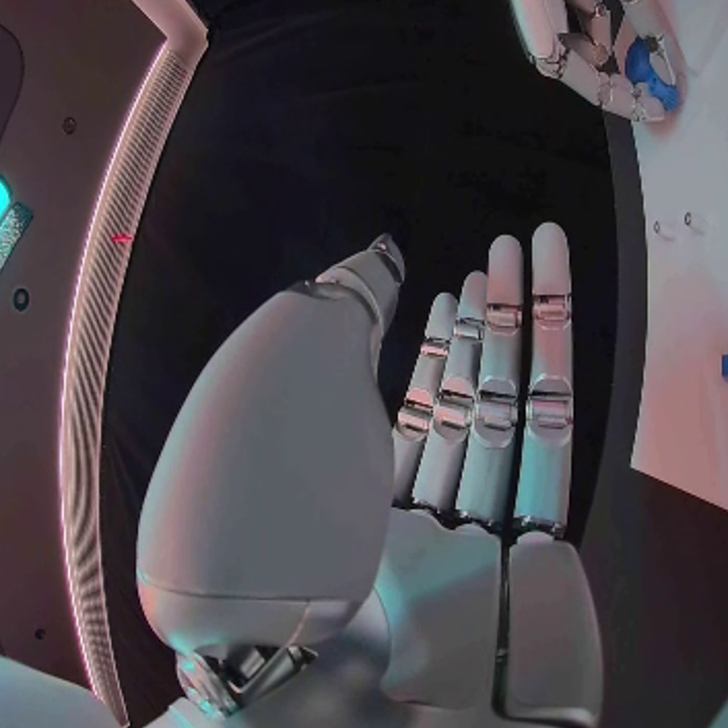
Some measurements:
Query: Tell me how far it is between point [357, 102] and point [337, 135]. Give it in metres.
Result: 0.107
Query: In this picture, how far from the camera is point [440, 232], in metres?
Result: 0.583
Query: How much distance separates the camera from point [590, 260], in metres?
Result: 0.475
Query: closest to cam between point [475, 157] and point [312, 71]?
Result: point [475, 157]
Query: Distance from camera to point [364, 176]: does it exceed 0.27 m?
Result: Yes.
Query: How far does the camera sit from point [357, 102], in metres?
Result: 0.658
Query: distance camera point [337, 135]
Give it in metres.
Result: 0.667
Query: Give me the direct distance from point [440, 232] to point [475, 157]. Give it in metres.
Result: 0.183
